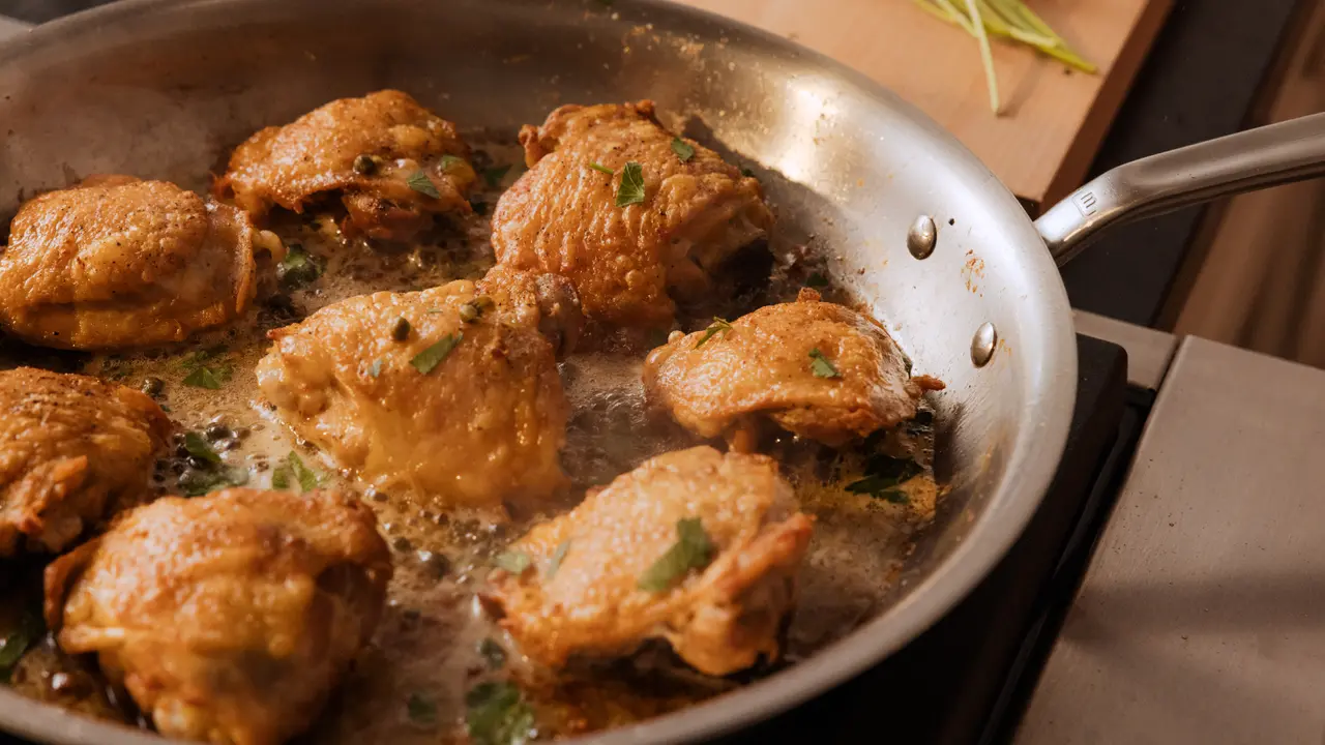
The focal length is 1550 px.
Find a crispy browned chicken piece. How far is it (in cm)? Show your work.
Location: (646, 537)
Opposite edges: (502, 608), (810, 527)
Span in pixels = sqrt((810 - 502)**2 + (608 - 527)**2) = 318 px
Physical span ~ 9.5 cm
Distance from the camera = focal length * physical span / span in pixels = 1550 * 9.5 / 318 = 46.3 cm
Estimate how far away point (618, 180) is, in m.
0.591
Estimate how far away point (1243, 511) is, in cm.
58.4
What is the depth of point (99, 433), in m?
0.509
